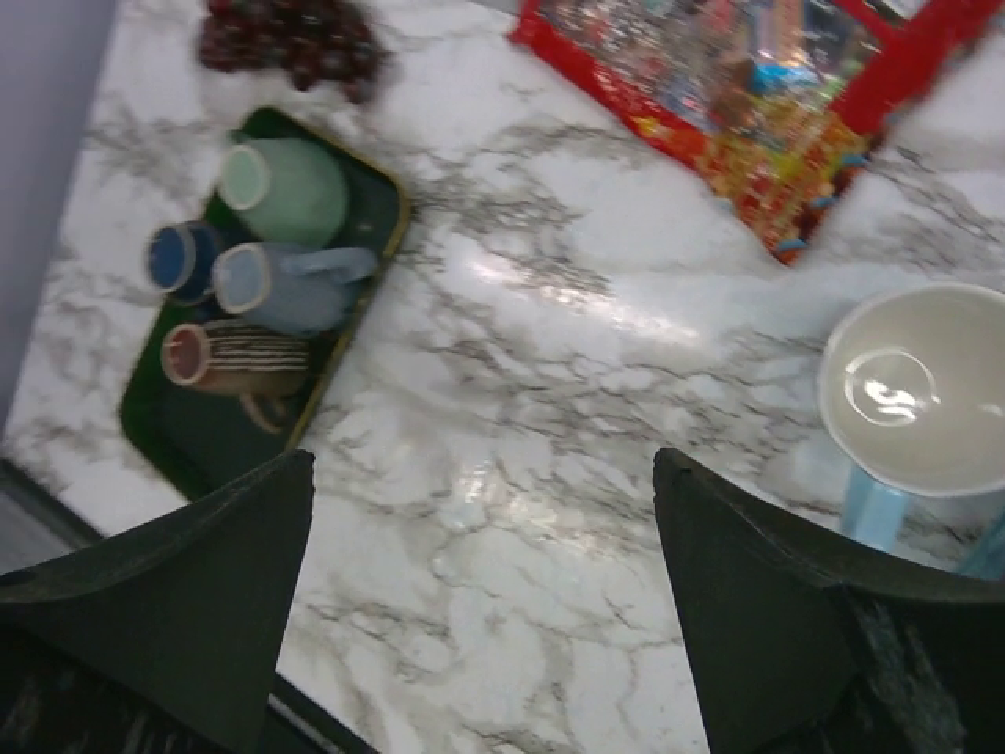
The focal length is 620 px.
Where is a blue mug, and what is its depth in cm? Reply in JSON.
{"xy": [288, 289], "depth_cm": 40.0}
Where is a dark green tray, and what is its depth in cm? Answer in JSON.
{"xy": [197, 435], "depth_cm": 53.3}
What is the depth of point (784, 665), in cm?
7.9
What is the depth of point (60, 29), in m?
0.576
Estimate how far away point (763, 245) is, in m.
0.358
